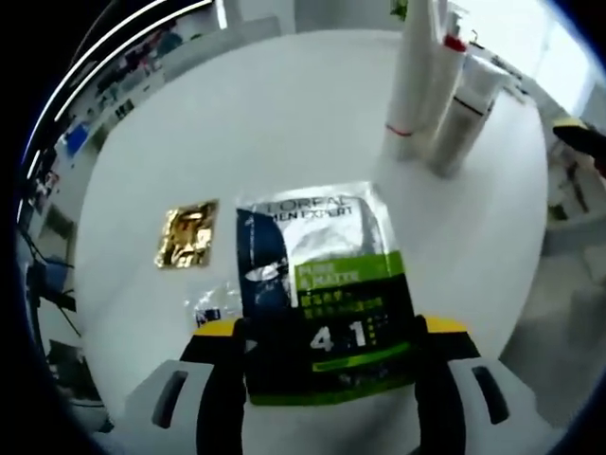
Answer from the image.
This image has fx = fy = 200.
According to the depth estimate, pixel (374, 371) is 10.3 cm from the camera.
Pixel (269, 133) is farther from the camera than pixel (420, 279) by 7.4 cm.
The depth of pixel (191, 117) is 25.0 cm.
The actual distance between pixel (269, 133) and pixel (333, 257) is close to 16.0 cm.
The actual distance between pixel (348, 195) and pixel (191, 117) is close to 31.4 cm.
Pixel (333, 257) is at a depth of 13.5 cm.
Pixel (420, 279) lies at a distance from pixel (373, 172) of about 9.7 cm.
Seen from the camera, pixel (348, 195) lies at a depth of 15.6 cm.
